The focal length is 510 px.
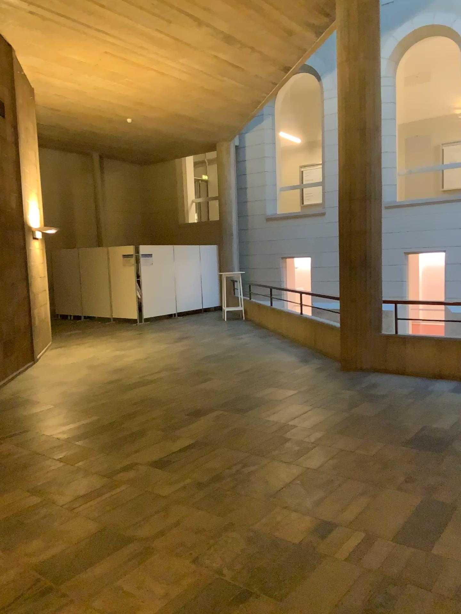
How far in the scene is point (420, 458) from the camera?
377 centimetres

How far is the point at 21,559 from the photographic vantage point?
8.70ft

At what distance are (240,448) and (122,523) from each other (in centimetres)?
131

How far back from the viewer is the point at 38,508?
10.5 ft

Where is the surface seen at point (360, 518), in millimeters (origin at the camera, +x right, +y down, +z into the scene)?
(756, 1261, 2951)

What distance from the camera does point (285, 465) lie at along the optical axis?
3.73 metres

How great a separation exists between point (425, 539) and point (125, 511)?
173 cm

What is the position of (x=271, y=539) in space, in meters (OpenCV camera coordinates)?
(0.23, 1.30, 2.76)

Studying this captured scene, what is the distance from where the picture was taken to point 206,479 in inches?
139

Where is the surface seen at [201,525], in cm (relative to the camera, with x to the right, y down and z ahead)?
(-16, 129, 293)

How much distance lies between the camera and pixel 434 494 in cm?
321

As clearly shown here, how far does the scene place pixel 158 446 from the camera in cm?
416

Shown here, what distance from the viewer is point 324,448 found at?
402 centimetres

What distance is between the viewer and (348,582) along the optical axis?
2391 millimetres
